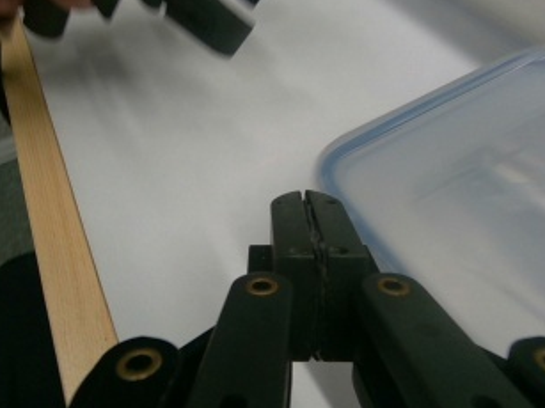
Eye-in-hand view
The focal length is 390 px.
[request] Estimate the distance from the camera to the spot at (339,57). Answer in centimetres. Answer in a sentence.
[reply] From the viewpoint of this photo, the spot at (339,57) is 26.2 centimeters away.
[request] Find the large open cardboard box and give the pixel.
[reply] I can't tell, because I don't see any large open cardboard box.
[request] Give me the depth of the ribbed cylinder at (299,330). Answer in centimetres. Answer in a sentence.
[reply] I can't find the ribbed cylinder in this picture.
